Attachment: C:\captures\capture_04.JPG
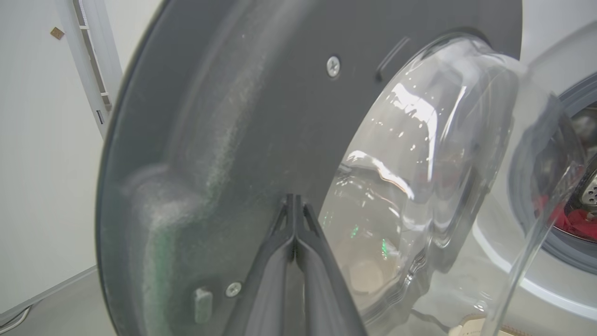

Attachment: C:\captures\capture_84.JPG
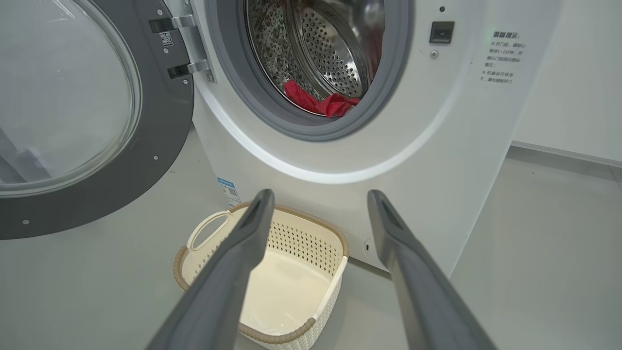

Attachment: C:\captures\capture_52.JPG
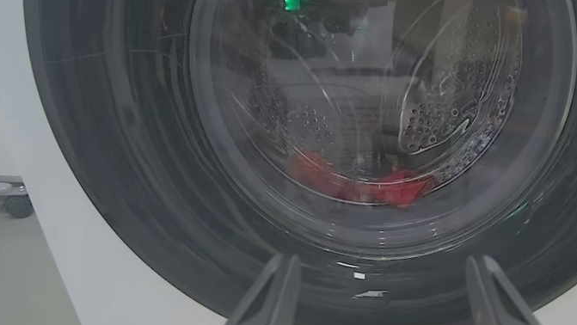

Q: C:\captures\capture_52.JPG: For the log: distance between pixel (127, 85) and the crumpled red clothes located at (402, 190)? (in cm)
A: about 23.3 cm
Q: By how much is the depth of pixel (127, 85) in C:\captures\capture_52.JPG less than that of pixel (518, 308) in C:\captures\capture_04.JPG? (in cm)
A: 6.4 cm
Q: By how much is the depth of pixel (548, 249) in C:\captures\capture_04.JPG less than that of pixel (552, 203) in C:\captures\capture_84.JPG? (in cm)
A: 25.7 cm
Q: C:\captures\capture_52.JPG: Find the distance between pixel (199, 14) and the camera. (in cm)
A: about 31.0 cm
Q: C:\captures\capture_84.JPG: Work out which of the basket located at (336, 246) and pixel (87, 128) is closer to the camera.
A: pixel (87, 128)
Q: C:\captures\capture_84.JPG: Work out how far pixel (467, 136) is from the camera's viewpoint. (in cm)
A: about 25.3 cm
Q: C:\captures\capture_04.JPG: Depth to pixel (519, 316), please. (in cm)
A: about 37.4 cm
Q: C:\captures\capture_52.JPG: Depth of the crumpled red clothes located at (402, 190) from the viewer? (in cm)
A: about 38.5 cm
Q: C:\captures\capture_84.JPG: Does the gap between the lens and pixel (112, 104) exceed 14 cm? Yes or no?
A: yes
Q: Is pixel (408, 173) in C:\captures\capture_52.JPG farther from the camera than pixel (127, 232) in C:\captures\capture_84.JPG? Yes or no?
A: no
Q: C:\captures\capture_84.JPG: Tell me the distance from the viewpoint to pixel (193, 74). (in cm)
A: about 41.8 cm
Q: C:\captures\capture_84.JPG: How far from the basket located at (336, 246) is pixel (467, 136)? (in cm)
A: about 26.9 cm
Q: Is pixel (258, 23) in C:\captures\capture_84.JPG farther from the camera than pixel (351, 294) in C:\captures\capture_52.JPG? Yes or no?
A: yes
